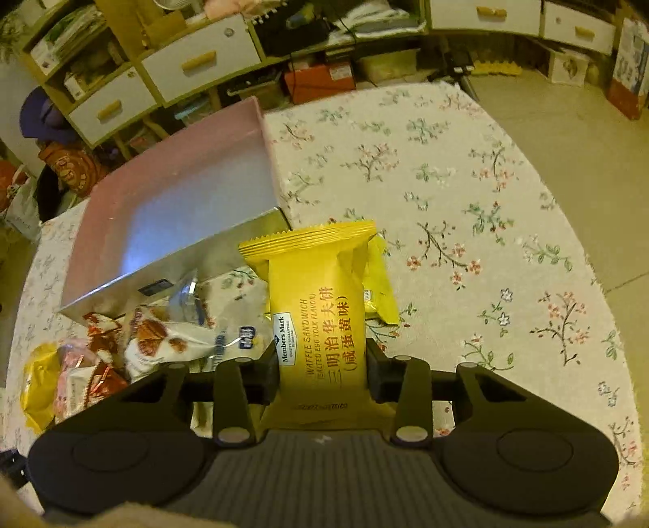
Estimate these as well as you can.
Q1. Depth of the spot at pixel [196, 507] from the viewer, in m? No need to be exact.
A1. 0.03

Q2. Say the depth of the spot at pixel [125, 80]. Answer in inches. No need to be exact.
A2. 28

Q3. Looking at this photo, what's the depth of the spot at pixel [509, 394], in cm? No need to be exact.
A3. 7

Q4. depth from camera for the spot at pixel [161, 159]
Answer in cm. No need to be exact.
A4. 33

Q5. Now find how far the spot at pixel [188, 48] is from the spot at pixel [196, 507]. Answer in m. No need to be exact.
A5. 1.07

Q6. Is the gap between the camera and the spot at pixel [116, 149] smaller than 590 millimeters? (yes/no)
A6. No.

